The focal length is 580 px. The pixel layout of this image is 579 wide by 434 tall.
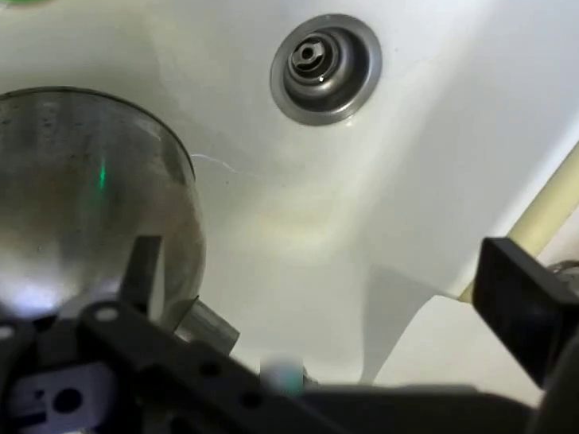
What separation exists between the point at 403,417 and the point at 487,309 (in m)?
0.077

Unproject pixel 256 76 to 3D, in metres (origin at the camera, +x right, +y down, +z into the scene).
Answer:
(-0.032, -0.132, 0.544)

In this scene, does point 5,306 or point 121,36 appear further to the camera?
point 121,36

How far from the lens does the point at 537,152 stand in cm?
49.2

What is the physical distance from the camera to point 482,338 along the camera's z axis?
543 millimetres

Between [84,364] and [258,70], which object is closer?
[84,364]

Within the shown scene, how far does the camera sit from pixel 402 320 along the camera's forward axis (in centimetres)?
54.3

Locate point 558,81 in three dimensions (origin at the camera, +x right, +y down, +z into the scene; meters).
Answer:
(0.206, -0.106, 0.483)

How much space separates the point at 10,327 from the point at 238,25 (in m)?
0.454

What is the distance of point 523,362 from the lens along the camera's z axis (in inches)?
5.69

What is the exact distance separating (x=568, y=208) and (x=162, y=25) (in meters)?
0.362

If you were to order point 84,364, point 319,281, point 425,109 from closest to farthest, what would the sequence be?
point 84,364 → point 425,109 → point 319,281

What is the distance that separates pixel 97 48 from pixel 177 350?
0.454m

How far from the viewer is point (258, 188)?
0.610 m

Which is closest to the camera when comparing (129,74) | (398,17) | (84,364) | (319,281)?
(84,364)

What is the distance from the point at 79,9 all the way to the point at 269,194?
0.859 ft

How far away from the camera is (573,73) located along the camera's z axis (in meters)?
0.475

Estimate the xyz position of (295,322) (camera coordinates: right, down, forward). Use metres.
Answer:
(0.004, 0.102, 0.577)

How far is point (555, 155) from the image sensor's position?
1.593ft

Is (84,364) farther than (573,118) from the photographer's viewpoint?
No

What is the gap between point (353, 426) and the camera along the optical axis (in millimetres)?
90

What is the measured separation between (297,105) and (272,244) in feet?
0.512

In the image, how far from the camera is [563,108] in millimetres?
478
